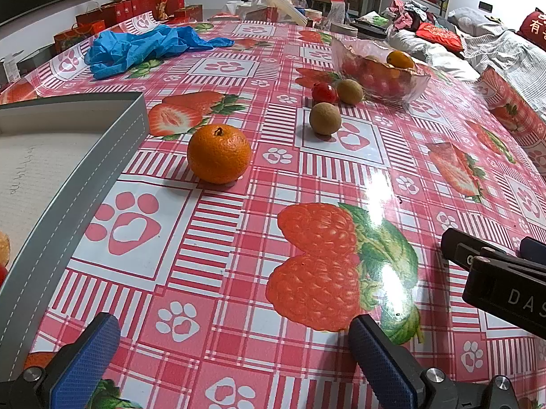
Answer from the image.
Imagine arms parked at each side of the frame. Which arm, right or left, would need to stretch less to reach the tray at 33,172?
left
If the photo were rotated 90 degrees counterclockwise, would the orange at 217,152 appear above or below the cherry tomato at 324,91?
below
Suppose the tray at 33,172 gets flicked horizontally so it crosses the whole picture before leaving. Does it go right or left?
right
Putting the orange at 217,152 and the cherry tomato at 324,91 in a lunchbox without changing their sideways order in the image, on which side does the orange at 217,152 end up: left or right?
left
